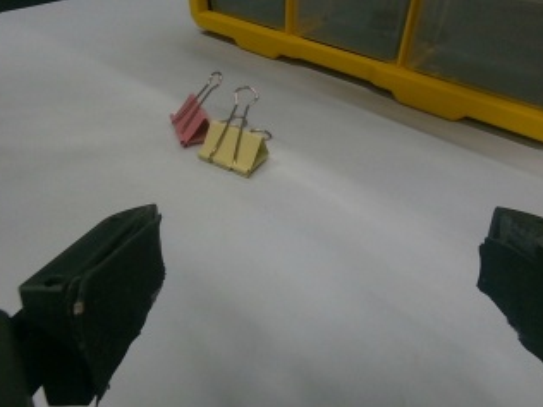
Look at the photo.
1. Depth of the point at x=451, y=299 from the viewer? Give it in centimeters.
It's roughly 17.6 cm from the lens.
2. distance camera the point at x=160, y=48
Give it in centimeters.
Looks like 40.7 cm.
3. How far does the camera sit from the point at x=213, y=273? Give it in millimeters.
It's roughly 190 mm from the lens.
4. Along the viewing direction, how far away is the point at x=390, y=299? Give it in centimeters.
17.7 cm from the camera.
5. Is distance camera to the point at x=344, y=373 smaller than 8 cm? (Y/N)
N
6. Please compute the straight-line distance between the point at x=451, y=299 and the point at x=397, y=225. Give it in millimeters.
About 51 mm, straight-line.
